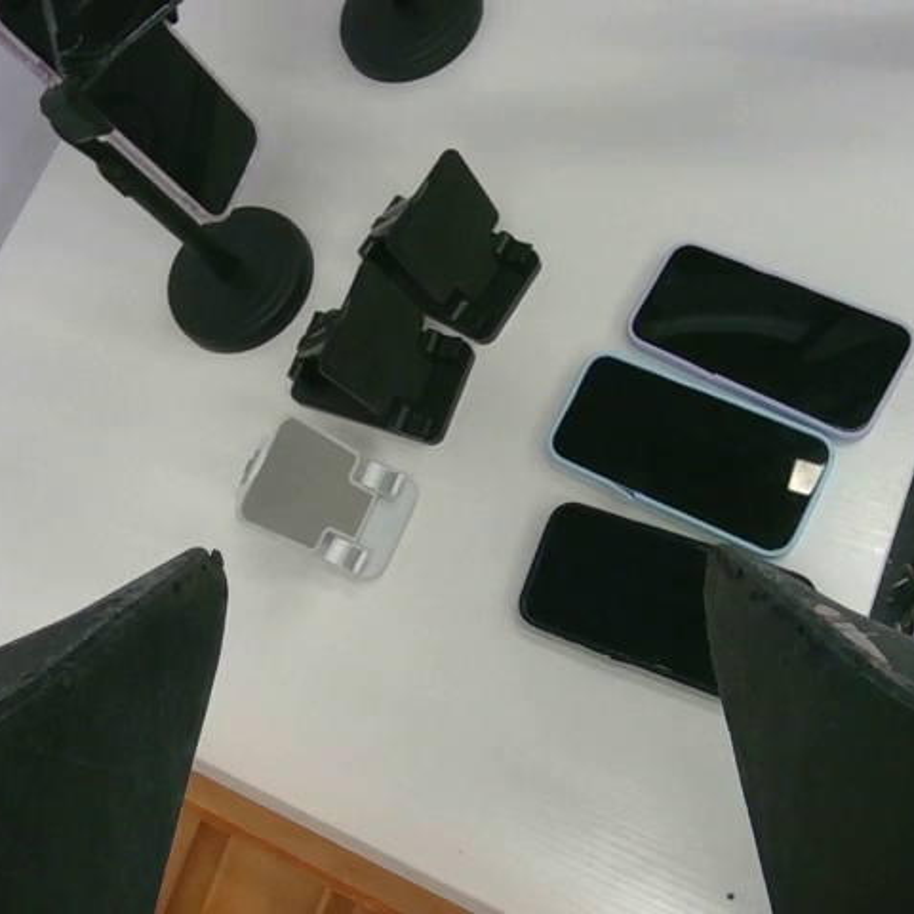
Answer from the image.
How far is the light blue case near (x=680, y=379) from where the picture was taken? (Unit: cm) Approximately 48.9 cm
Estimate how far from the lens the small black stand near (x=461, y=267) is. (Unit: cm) Approximately 50.5 cm
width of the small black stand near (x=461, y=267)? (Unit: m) Approximately 0.076 m
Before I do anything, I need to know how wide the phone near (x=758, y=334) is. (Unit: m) Approximately 0.071 m
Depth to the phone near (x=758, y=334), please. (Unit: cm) Approximately 47.7 cm
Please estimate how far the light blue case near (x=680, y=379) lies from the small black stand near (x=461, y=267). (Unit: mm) Approximately 149 mm
